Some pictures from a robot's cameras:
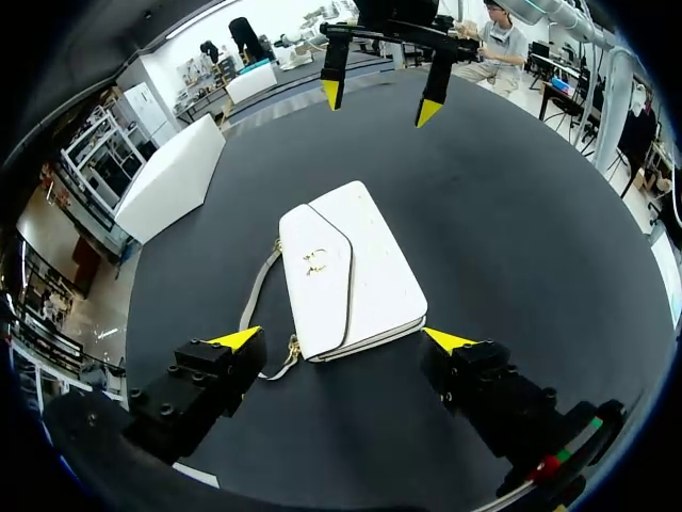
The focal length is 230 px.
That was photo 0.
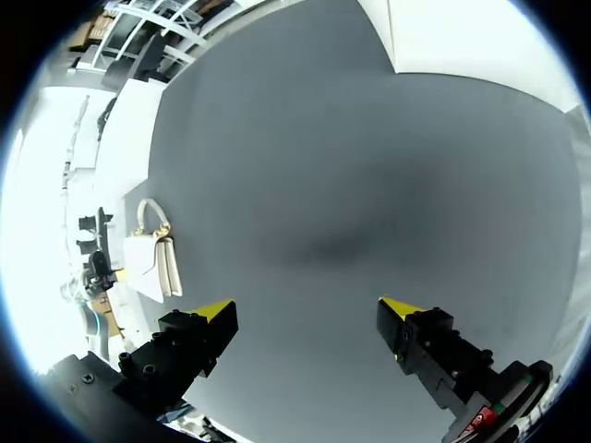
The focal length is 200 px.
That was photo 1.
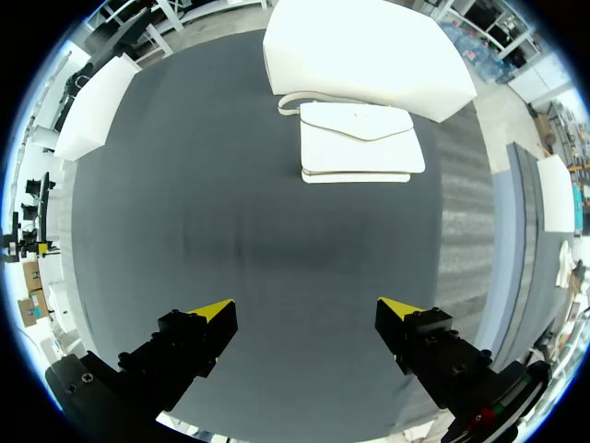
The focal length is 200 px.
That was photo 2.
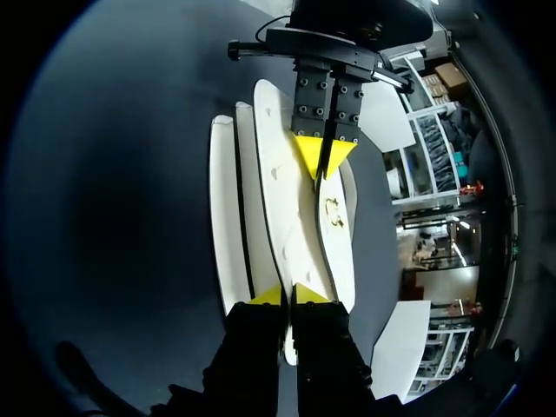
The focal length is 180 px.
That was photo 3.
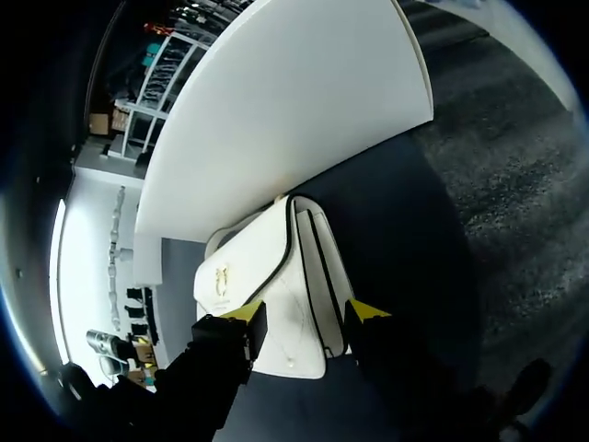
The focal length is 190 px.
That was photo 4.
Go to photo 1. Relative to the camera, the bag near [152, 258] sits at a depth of 294 mm.
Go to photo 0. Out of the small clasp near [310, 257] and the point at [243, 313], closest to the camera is the small clasp near [310, 257].
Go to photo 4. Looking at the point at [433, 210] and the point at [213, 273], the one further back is the point at [213, 273].
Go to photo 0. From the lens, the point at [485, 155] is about 358 mm away.
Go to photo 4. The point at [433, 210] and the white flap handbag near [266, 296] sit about 134 mm from each other.
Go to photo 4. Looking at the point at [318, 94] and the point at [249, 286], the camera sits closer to the point at [318, 94].
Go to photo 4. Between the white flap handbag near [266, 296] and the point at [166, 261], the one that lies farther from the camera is the point at [166, 261].
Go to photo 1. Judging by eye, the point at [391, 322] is 83 mm from the camera.
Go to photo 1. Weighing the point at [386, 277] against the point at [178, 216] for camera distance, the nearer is the point at [386, 277].
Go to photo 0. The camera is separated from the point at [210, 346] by 76 mm.
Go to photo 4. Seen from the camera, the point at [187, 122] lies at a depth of 102 mm.
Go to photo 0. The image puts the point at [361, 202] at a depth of 285 mm.
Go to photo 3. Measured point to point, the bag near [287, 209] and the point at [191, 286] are 87 mm apart.
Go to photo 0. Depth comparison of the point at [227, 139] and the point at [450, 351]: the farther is the point at [227, 139].
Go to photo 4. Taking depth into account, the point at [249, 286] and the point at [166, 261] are 697 mm apart.
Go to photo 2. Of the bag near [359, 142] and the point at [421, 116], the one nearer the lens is the bag near [359, 142].
